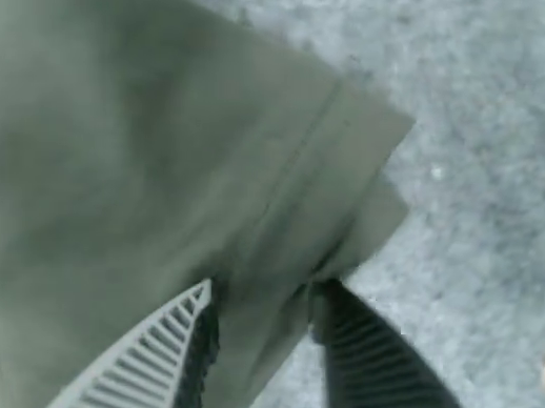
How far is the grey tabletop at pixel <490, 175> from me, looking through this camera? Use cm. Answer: 12.3cm
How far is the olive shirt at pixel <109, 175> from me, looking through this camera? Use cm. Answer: 12.3cm
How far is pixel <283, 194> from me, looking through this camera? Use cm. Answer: 12.2cm
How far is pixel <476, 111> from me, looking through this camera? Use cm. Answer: 12.0cm
